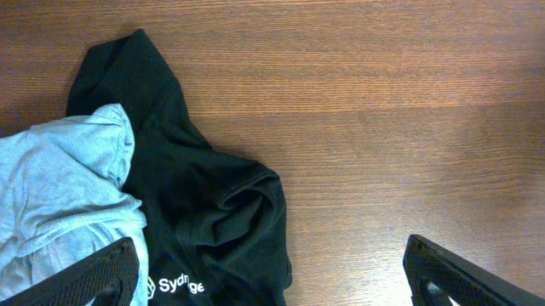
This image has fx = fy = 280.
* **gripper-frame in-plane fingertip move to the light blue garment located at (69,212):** Left 17.5 centimetres, then down 7.8 centimetres.
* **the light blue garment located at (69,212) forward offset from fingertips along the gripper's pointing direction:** 11.7 centimetres.
